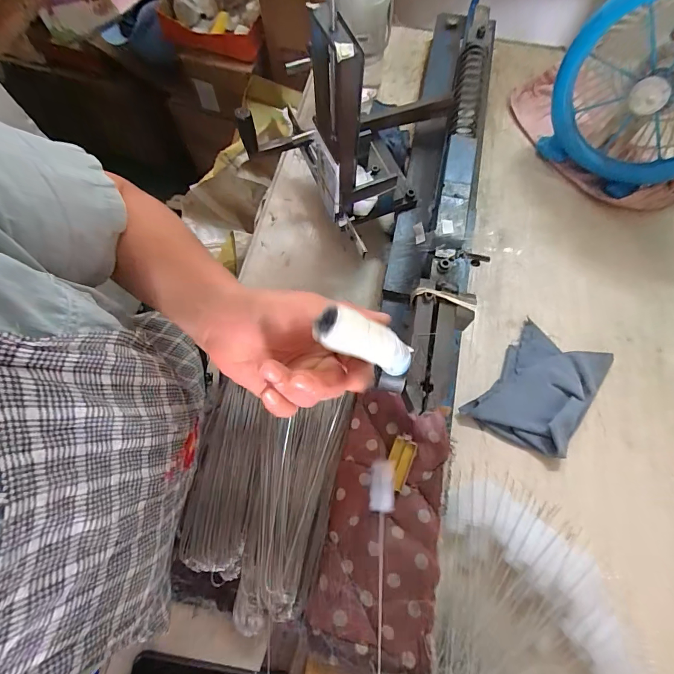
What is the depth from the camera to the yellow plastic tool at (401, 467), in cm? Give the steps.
Edges: (412, 439), (394, 490)
Actual span across the view ≈ 5.4 cm
Span in the image = √((412 − 394)² + (490 − 439)²) = 54 px
Focal length ≈ 380 px
Distance = focal length × actual span / span in the image = 380 × 5.4 / 54 = 38.0 cm
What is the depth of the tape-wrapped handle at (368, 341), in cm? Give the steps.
Edges: (315, 320), (411, 360)
Actual span across the view ≈ 7.0 cm
Span in the image = √((411 − 315)² + (360 − 320)²) = 104 px
Distance = focal length × actual span / span in the image = 380 × 7.0 / 104 = 25.6 cm
